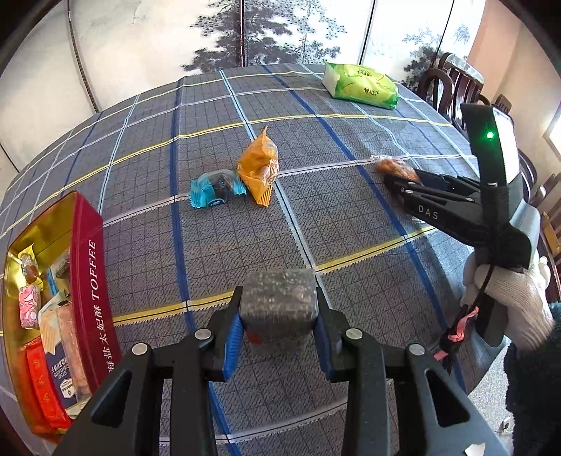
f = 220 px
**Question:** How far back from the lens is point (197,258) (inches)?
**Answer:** 6.7 in

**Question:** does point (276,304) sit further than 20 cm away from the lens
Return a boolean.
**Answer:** False

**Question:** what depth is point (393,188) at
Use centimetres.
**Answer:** 20.8 cm

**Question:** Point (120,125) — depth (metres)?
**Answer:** 0.278 m

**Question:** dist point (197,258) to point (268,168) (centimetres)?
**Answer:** 10.0 cm

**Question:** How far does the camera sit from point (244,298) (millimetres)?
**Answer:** 97 mm

